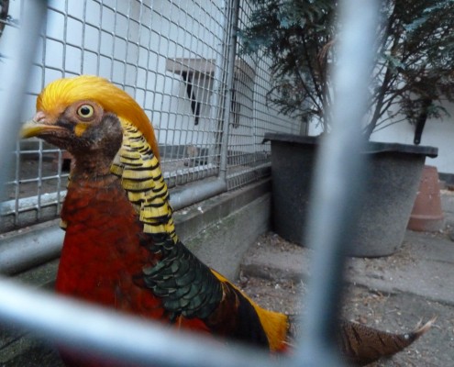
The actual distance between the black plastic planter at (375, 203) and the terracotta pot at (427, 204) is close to 0.51m.
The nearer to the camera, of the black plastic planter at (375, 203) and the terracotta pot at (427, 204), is the black plastic planter.
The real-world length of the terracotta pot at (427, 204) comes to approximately 0.23m.
